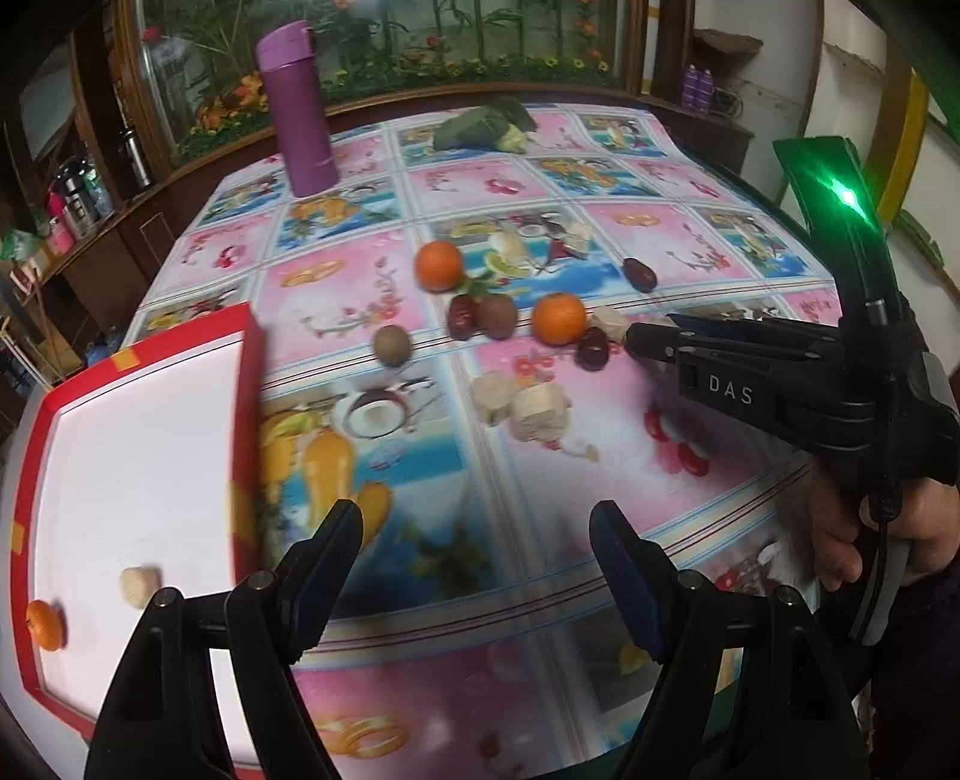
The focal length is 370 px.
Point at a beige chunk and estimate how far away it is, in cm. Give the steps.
Position in the image: (491, 391)
Endpoints: (484, 373), (506, 417)
Span in the image = √((506 − 484)² + (417 − 373)²) = 49 px
Physical span ≈ 2.4 cm
Depth = focal length × physical span ÷ span in the image = 370 × 2.4 ÷ 49 = 18.1 cm
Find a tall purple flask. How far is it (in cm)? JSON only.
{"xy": [308, 171], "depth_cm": 33.6}
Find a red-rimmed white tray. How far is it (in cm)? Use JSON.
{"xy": [174, 429], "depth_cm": 17.5}
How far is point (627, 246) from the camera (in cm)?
27.0
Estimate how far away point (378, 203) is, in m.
0.326
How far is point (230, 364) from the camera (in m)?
0.205
